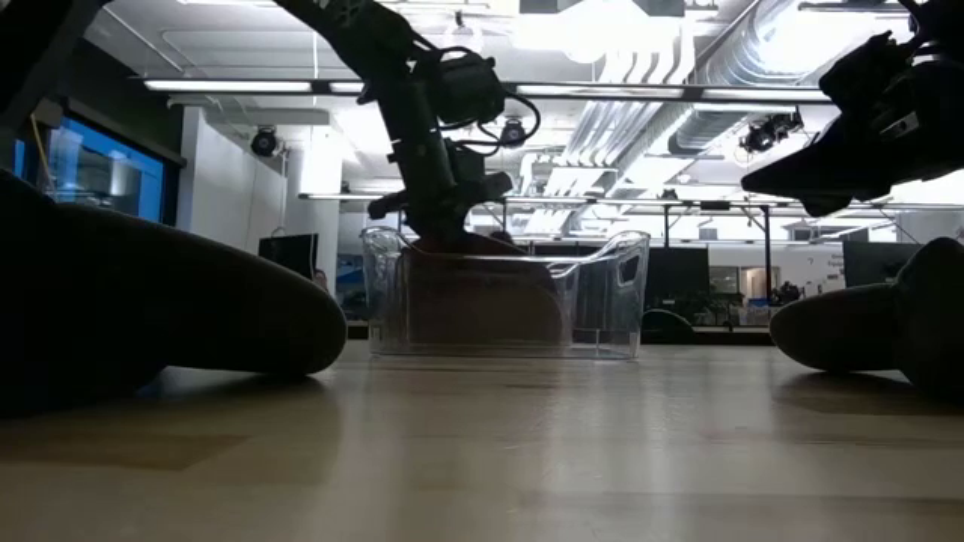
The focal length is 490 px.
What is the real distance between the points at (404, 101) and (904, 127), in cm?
40.7
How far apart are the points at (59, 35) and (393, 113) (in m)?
0.28
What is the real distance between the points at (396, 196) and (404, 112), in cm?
11.3
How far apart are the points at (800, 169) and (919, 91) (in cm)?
9.1
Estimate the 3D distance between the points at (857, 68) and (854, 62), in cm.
0.5
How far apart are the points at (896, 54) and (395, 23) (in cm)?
42.1
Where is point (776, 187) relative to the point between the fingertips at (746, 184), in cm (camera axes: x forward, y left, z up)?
-1.4, -1.6, -0.5
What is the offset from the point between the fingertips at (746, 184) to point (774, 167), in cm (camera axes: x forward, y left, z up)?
-1.3, -1.6, 1.1
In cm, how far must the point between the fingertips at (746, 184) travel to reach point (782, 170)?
2.7
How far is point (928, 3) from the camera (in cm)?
37.5
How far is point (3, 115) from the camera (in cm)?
39.4
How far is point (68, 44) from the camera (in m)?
0.43
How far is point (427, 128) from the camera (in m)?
0.52
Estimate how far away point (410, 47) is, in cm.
49.9
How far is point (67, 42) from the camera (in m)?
0.43
